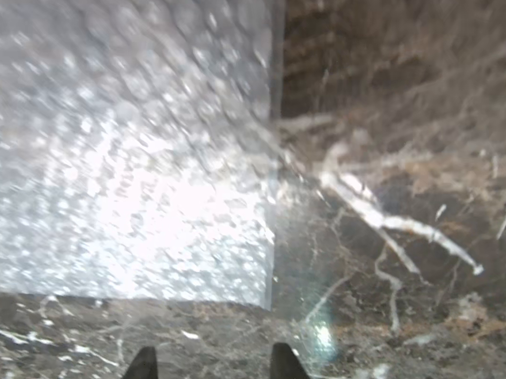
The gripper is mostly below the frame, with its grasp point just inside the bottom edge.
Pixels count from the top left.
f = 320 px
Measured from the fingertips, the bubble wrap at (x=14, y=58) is 12 centimeters away.
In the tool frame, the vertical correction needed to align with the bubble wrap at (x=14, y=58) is 7 centimeters up.
